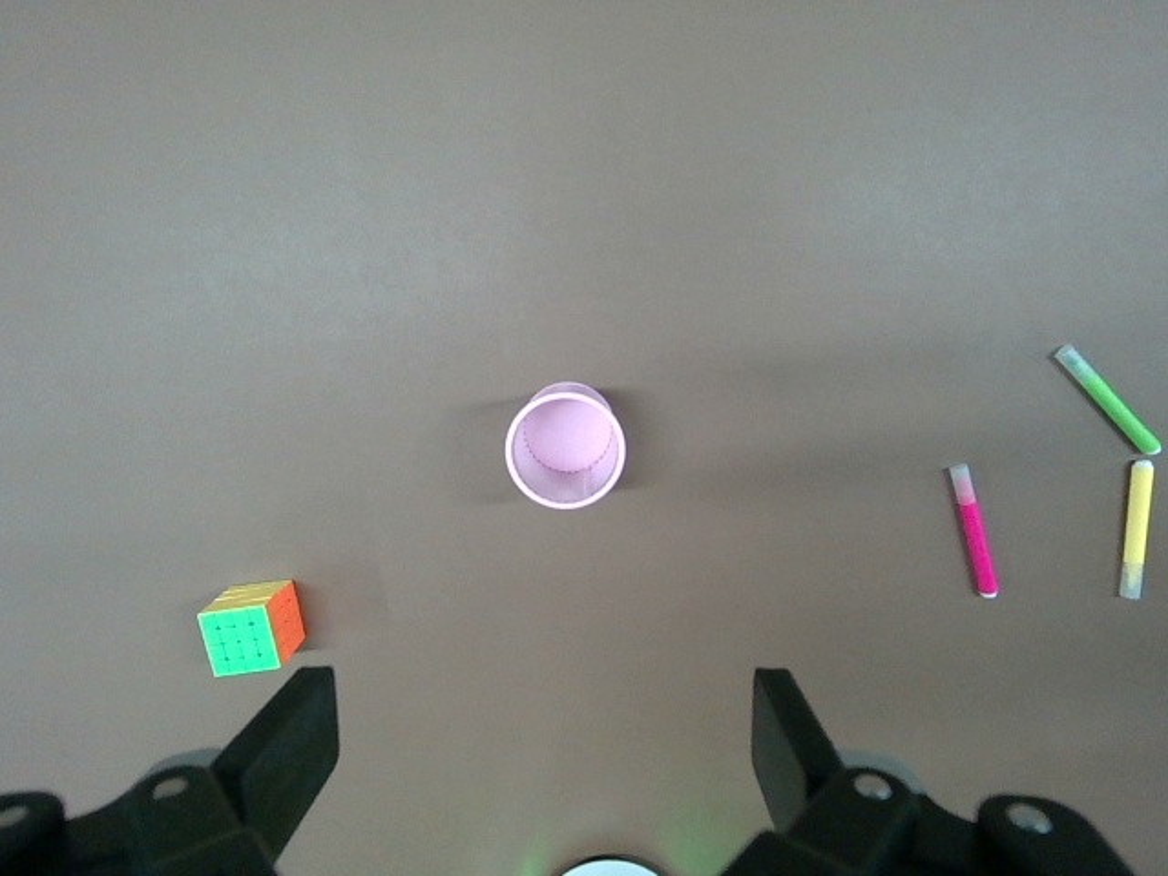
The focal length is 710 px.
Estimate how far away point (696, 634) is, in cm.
66.9
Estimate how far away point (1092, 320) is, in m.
0.613
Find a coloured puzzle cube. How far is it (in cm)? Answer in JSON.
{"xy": [252, 628], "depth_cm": 60.6}
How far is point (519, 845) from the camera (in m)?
0.716
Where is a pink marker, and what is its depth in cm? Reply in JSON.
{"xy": [962, 484], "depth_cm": 63.8}
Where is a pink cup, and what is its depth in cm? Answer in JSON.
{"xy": [566, 438], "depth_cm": 62.3}
